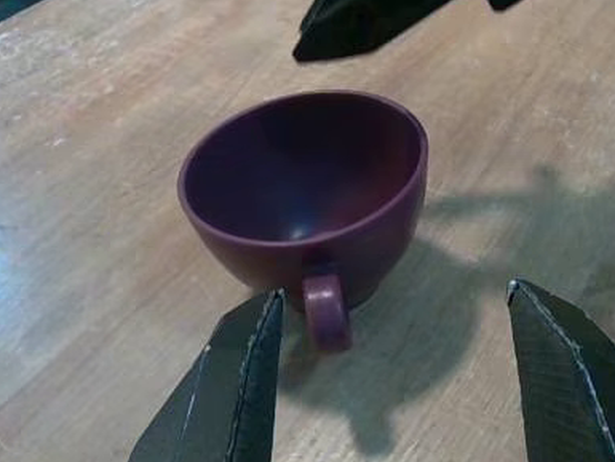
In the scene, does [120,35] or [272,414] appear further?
[120,35]

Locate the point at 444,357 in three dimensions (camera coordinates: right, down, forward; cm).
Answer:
(5.1, 4.7, 24.1)

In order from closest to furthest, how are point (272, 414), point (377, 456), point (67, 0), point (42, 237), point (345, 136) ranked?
point (272, 414) < point (377, 456) < point (345, 136) < point (42, 237) < point (67, 0)

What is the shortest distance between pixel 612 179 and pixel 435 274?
0.326 ft

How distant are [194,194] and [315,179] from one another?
62 mm

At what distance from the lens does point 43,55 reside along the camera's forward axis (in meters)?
0.525

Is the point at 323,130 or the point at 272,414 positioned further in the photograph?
the point at 323,130

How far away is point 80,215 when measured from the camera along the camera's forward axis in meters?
0.350

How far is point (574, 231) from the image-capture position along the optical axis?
0.904ft

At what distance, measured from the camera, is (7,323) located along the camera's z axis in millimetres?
297

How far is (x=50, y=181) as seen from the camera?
38.1cm

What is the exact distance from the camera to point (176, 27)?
51.6cm

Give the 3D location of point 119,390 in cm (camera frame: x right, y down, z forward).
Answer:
(-7.3, 6.2, 25.6)

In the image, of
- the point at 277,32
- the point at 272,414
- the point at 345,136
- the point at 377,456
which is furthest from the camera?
the point at 277,32

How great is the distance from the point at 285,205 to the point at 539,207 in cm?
11.5

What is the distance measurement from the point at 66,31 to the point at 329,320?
1.484ft

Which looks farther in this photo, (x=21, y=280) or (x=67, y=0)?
(x=67, y=0)

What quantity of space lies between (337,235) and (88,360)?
12.6 centimetres

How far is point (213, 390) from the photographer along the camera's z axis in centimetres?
7.9

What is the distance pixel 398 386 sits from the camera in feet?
0.775

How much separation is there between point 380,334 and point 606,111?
182 millimetres

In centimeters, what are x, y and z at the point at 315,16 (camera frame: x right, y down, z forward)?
(0.3, -8.0, 24.1)

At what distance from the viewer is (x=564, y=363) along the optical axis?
0.273ft
